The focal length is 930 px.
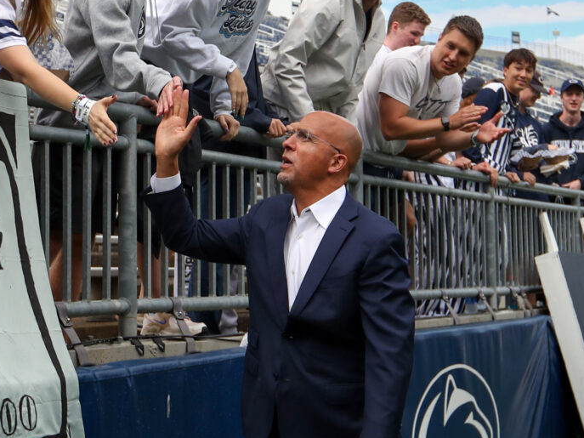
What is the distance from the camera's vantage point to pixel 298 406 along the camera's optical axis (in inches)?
118

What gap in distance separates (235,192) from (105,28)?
1246mm

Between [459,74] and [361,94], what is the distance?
36.5 inches

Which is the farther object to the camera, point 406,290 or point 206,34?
point 206,34

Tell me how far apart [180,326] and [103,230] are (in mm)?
580

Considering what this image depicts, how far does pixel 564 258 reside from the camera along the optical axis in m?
7.13

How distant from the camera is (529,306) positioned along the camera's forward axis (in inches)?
283

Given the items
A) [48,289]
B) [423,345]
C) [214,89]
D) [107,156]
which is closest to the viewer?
[48,289]

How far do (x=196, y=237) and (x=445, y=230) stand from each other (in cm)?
320

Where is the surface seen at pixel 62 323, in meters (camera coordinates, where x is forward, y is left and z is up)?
(3.28, 0.82, -0.37)

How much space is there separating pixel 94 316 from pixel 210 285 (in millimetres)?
620

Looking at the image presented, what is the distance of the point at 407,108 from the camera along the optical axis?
18.2ft

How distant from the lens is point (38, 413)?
8.88 feet

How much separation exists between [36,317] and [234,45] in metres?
2.20

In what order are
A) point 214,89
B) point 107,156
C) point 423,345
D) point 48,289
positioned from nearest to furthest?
point 48,289
point 107,156
point 214,89
point 423,345

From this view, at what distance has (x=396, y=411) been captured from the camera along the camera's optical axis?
9.53 feet

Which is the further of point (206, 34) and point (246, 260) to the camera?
point (206, 34)

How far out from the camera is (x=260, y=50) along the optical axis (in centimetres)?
2970

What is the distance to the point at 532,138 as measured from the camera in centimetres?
815

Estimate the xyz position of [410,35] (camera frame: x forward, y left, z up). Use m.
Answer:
(6.65, -0.85, 1.32)

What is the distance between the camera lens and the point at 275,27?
37.0 metres

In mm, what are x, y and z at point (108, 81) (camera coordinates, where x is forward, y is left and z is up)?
(3699, 739, 555)
